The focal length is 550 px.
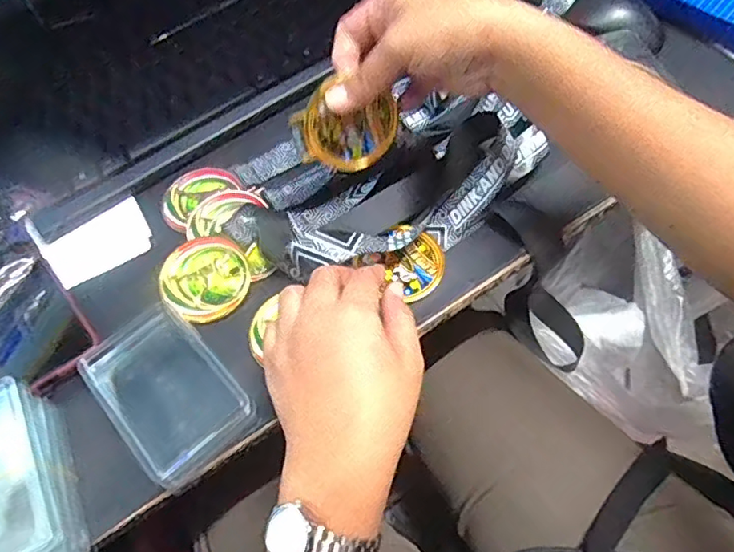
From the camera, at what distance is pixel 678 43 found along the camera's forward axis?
488 mm

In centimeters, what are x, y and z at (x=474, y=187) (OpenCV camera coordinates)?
(7.6, -6.2, 38.6)

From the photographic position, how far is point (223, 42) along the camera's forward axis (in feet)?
1.597

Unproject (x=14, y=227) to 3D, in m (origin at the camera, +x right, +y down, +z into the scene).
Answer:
(-0.250, -0.034, 0.389)

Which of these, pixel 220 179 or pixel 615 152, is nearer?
pixel 615 152

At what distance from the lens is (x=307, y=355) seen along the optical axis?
28.0 cm

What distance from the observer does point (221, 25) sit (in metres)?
0.497

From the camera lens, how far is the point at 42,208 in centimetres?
40.6

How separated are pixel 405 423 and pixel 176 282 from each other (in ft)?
0.655

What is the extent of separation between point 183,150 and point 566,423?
0.396m

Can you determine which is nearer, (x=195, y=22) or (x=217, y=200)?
(x=217, y=200)

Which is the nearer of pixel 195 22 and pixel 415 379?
pixel 415 379

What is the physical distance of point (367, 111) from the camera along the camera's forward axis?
365 millimetres

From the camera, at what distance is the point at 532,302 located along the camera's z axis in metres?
0.530

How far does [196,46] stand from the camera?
486mm

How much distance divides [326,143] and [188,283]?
0.137 metres

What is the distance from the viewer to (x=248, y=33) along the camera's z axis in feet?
1.611

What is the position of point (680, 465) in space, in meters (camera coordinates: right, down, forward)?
(0.306, 0.185, 0.535)

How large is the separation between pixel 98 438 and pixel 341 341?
0.653ft

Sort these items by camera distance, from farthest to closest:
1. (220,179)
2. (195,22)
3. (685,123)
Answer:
(195,22)
(220,179)
(685,123)

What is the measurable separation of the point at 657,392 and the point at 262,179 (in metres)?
0.585

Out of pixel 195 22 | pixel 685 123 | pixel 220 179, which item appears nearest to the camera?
pixel 685 123
